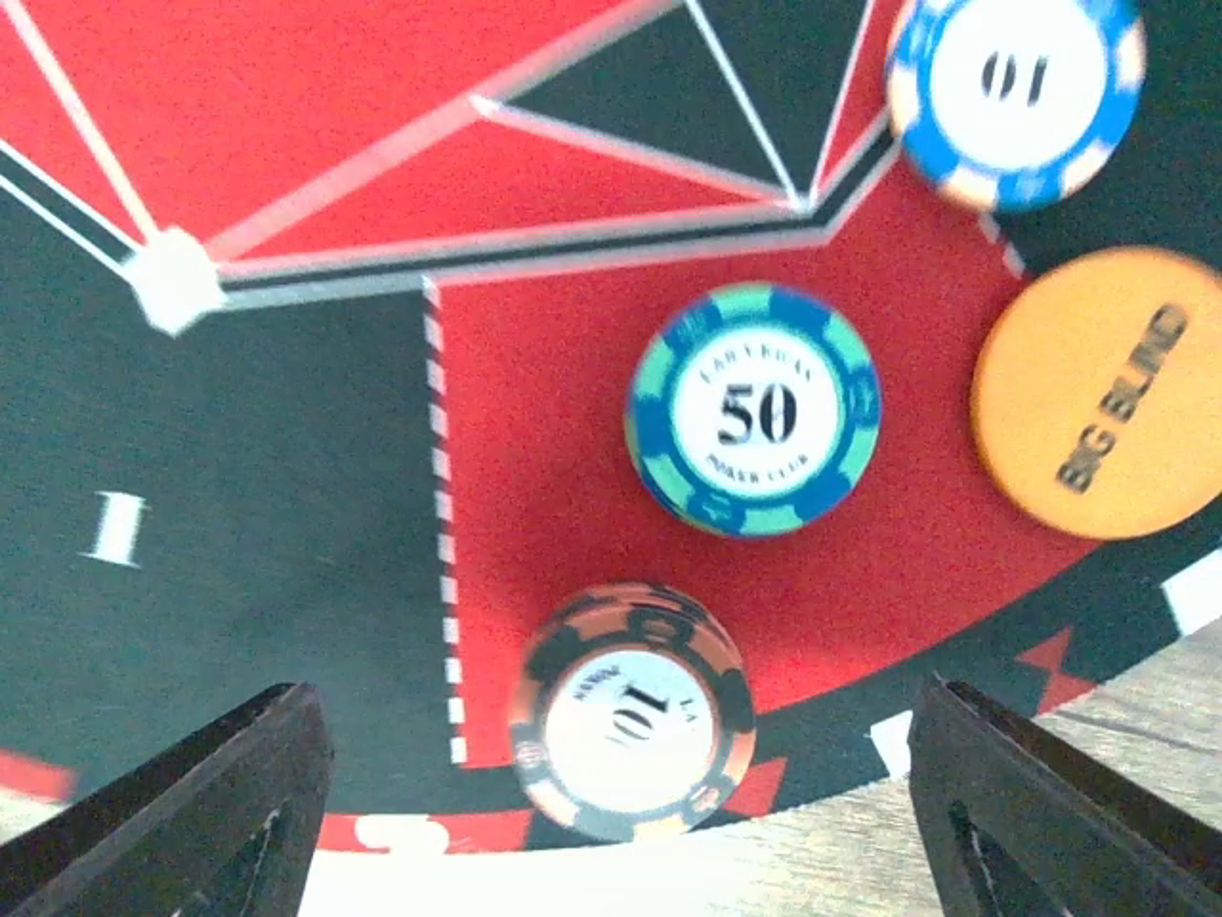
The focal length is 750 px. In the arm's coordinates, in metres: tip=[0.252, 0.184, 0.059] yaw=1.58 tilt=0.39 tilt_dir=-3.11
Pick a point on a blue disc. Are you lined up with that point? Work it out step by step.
Blue disc: pixel (753, 411)
Where the gripper would land: (620, 670)
Error right in the image ≈ 0.021 m
Error up in the image ≈ 0.041 m
Image right, in the arm's axes = (cos(yaw), sin(yaw)) = (cos(1.58), sin(1.58)) = (-0.009, 1.000)
Image up, in the arm's axes = (-sin(yaw), cos(yaw)) = (-1.000, -0.009)
Move = error right × image right + error up × image up = 0.021 × (-0.009, 1.000) + 0.041 × (-1.000, -0.009) = (-0.041, 0.021) m
Target = tip + move = (0.252, 0.184) + (-0.041, 0.021) = (0.211, 0.205) m
Distance to move = √((-0.041)² + 0.021²) = 0.046 m
Lined up (within 0.02 m)? 0.046 ≥ 0.02, so no
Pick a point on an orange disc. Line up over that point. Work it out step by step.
Orange disc: pixel (1096, 390)
Where the gripper would land: (620, 670)
Error right in the image ≈ 0.081 m
Error up in the image ≈ 0.044 m
Image right, in the arm's axes = (cos(yaw), sin(yaw)) = (cos(1.58), sin(1.58)) = (-0.009, 1.000)
Image up, in the arm's axes = (-sin(yaw), cos(yaw)) = (-1.000, -0.009)
Move = error right × image right + error up × image up = 0.081 × (-0.009, 1.000) + 0.044 × (-1.000, -0.009) = (-0.045, 0.081) m
Target = tip + move = (0.252, 0.184) + (-0.045, 0.081) = (0.207, 0.265) m
Distance to move = √((-0.045)² + 0.081²) = 0.093 m
Lined up already (within 0.02 m)? 0.093 ≥ 0.02, so no
